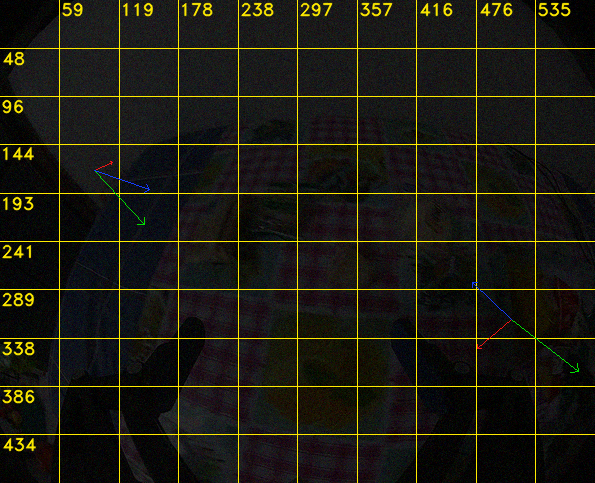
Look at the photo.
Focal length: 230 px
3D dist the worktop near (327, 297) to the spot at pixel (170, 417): 21.4 cm
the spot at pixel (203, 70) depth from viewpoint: 31.6 cm
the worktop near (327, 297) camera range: 21.3 cm
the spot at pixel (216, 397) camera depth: 17.9 cm
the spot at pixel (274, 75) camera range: 31.4 cm
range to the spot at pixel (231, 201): 25.1 cm
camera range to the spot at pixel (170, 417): 16.9 cm
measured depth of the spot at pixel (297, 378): 18.1 cm
